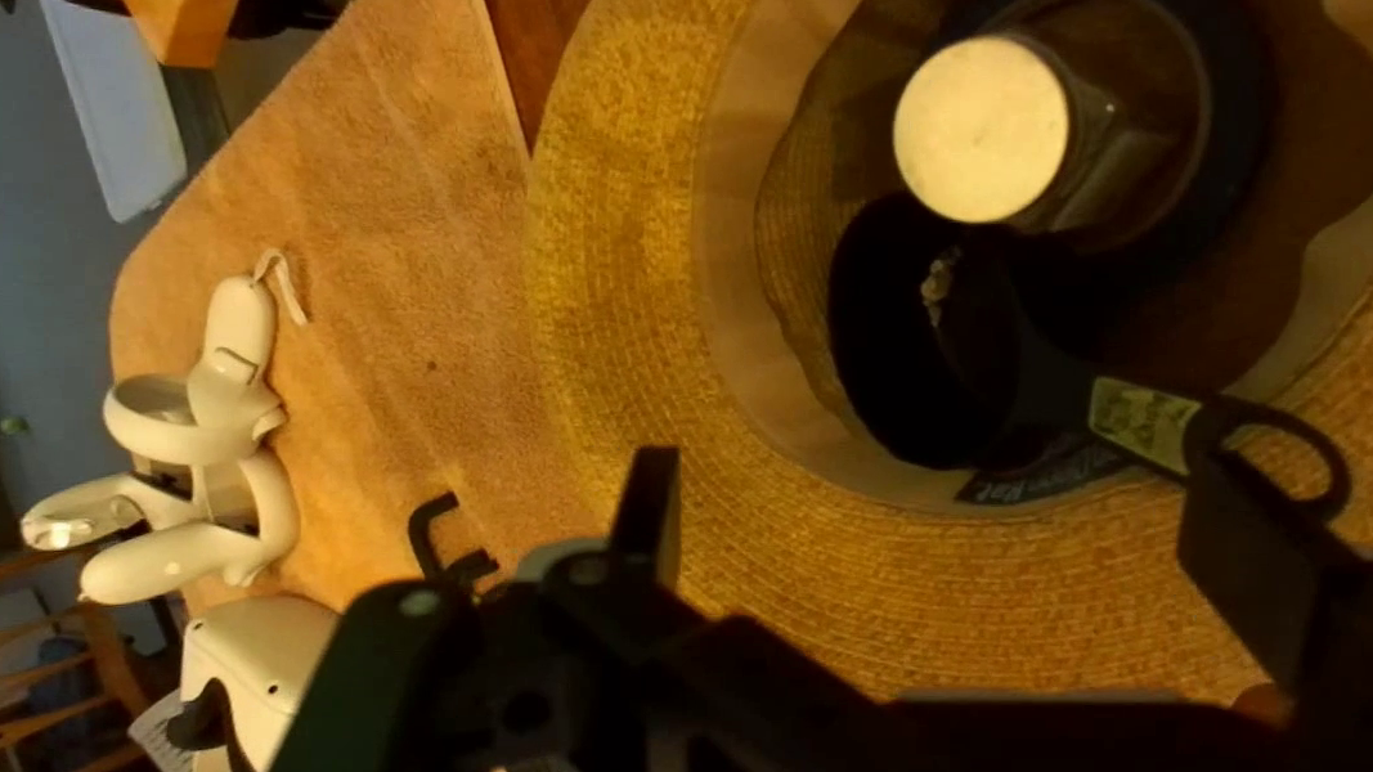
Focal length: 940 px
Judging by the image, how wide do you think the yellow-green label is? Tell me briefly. Probably around 1.5cm.
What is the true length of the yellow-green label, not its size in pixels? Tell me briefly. 2.3cm or so.
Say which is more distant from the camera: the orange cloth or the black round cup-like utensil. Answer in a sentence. The orange cloth lies farther out.
